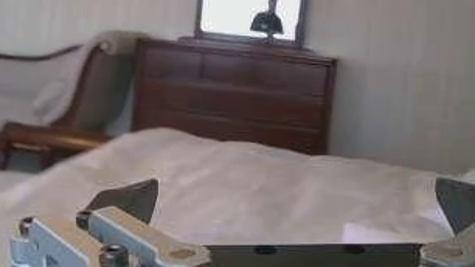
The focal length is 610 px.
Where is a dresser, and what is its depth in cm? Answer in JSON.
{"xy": [260, 93], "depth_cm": 333.4}
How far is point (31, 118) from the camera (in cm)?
331.3
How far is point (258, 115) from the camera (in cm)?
333.3
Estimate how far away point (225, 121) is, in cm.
335.7
